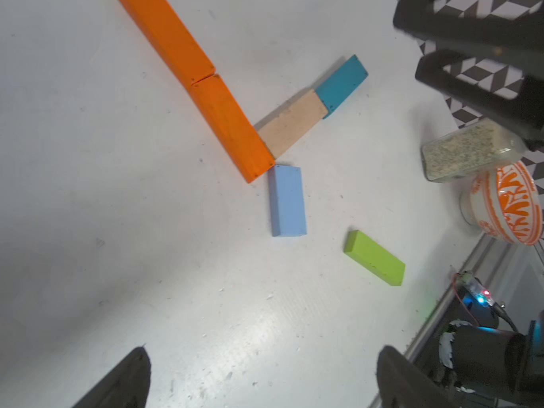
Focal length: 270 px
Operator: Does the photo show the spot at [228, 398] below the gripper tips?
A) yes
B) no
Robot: A
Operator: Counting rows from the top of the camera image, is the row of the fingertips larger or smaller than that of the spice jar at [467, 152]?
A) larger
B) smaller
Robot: A
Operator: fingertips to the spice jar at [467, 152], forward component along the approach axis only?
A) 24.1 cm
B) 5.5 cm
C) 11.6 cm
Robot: A
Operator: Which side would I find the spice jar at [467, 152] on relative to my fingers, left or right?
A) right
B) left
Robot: A
